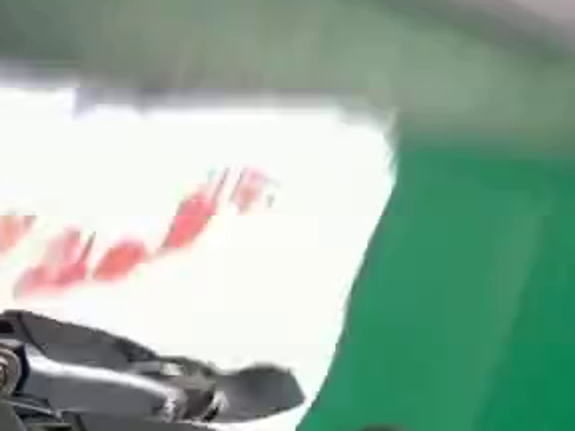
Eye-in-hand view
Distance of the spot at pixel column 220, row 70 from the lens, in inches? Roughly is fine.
11in
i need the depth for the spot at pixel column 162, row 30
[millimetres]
264mm
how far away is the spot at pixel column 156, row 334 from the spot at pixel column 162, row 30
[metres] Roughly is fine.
0.13m
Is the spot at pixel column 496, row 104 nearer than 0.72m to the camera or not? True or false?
true
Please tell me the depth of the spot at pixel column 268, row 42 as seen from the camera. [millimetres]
286mm
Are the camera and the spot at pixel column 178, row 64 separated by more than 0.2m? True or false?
true
